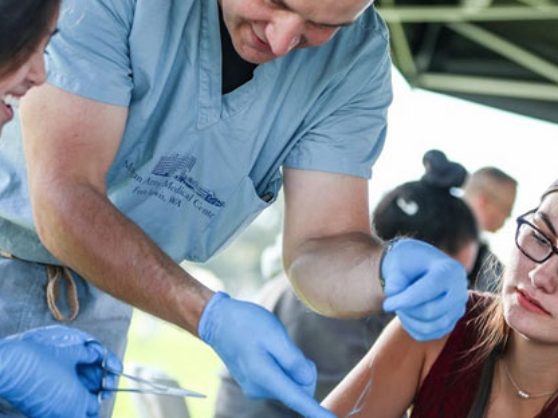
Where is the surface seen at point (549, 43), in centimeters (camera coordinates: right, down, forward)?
(130, -80, 508)

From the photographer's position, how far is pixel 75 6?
1778 mm

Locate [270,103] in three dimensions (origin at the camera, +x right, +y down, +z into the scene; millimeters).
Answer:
(-17, -198, 1966)

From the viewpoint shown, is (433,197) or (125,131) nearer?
(125,131)

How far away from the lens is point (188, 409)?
347cm

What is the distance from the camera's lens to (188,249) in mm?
2022

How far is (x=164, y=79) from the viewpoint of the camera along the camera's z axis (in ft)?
6.12

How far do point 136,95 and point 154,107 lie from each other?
44 mm

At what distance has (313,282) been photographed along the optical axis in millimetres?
1948

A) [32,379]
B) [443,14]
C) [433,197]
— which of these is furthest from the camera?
[443,14]

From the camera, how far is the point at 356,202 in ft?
6.66

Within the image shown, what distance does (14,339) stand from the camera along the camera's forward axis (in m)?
1.39

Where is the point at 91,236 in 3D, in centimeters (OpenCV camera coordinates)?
(-29, 4, 163)

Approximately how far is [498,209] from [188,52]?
2792 mm

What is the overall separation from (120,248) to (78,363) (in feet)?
0.69

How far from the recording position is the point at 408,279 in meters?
1.66

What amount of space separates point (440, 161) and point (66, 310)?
1.58m

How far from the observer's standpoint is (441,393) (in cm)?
219

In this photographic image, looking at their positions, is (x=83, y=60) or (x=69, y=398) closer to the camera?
(x=69, y=398)

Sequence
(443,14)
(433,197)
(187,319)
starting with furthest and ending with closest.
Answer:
(443,14) → (433,197) → (187,319)

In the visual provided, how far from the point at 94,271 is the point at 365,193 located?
0.62 meters

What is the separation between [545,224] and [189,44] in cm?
77

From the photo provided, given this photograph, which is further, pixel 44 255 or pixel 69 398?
pixel 44 255
